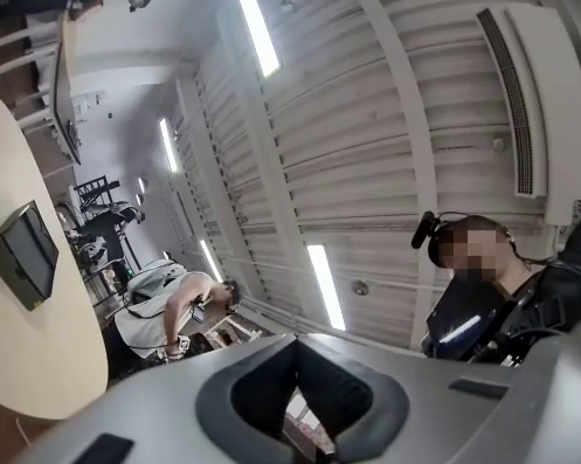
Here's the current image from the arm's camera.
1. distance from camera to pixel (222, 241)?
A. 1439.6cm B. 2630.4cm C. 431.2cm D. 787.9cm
C.
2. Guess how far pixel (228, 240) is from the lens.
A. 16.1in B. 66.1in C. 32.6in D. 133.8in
D.
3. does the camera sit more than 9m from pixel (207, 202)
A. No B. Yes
A.
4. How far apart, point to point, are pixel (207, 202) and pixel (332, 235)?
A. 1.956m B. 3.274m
B.
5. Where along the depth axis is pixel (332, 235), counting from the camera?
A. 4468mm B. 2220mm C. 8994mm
B.
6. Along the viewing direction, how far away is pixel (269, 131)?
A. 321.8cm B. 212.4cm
B.
